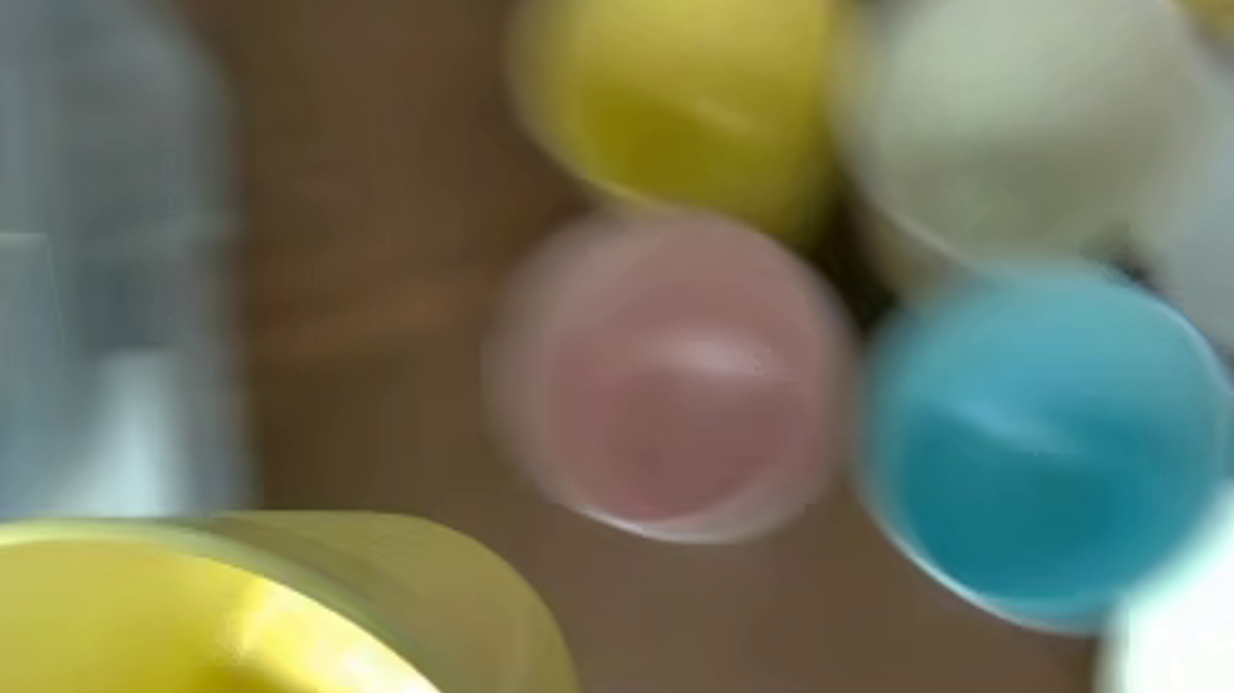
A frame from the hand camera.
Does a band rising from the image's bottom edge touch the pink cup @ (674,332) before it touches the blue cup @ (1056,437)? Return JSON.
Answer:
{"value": "no"}
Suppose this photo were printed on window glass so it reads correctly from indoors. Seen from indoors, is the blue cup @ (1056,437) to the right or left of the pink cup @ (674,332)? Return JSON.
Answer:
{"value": "right"}
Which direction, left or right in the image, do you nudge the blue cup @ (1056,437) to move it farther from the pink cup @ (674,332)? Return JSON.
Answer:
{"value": "right"}
